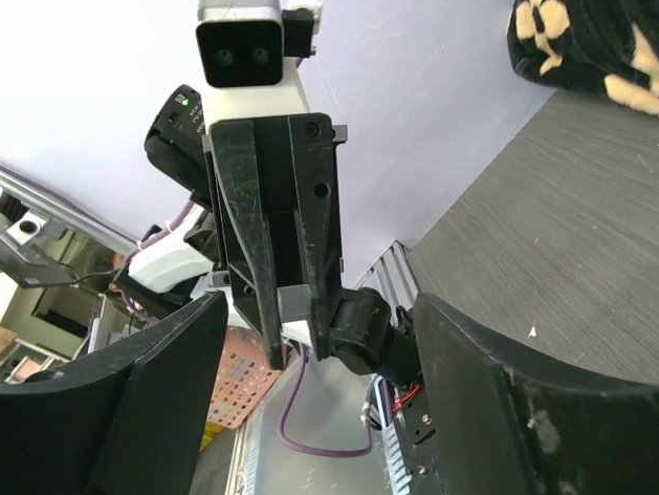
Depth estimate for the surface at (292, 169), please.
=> 22.3 cm
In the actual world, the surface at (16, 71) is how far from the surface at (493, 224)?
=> 74.7 cm
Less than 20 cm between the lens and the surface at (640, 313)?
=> no
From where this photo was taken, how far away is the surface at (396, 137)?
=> 69.9 cm
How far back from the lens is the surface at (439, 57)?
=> 64.1 cm
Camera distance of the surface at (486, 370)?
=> 8.4 cm
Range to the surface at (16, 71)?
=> 61.9 cm
